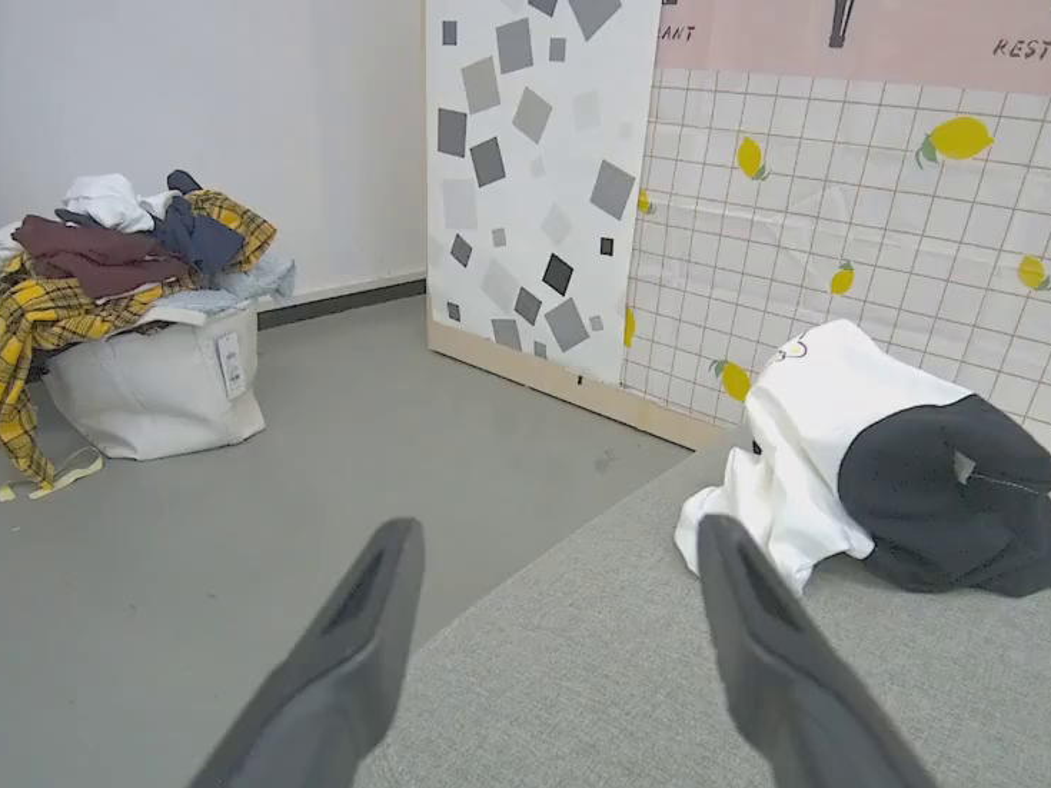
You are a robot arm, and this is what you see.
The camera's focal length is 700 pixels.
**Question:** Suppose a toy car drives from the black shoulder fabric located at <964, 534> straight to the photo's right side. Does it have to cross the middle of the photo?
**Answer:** no

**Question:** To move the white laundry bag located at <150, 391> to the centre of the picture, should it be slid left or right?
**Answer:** right

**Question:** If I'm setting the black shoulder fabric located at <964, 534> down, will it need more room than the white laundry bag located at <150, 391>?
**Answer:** no

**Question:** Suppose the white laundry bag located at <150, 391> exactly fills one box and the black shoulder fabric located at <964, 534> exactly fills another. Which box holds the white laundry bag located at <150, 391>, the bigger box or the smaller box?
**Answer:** the bigger box

